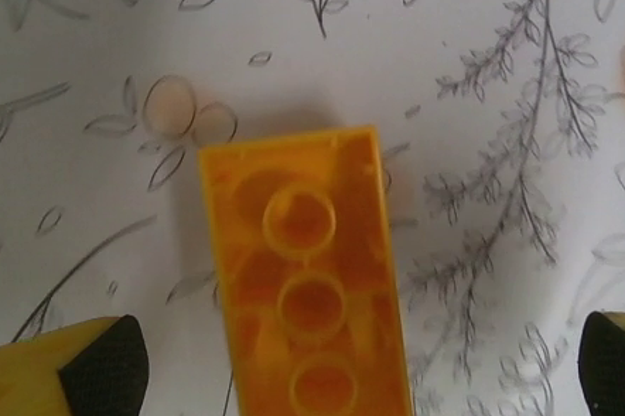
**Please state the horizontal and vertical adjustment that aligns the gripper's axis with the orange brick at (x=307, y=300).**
I'd say 0.4in left and 0.0in up.

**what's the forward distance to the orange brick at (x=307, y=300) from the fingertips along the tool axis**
Roughly 0.4in ahead of the tips.

